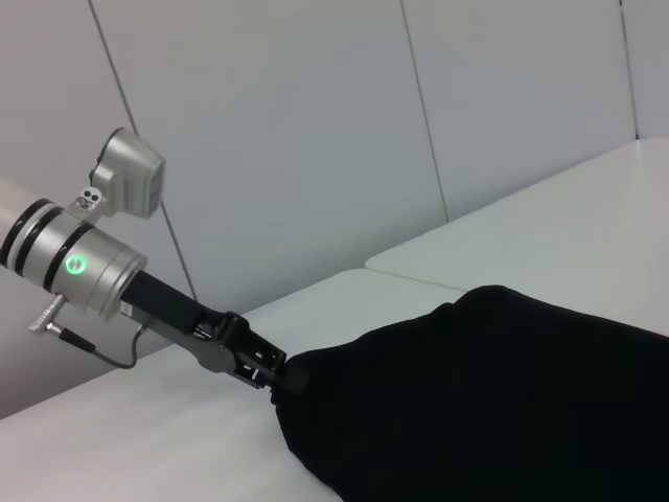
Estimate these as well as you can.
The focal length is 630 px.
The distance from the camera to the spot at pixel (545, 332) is 53.0 centimetres.
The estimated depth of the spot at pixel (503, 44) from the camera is 97.1 centimetres.
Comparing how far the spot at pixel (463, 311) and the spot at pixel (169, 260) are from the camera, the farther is the spot at pixel (169, 260).
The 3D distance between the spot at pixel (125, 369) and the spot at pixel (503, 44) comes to 71.0 centimetres.
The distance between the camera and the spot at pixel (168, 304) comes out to 48.6 centimetres.
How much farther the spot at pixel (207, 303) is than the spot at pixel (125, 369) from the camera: 12.2 centimetres.
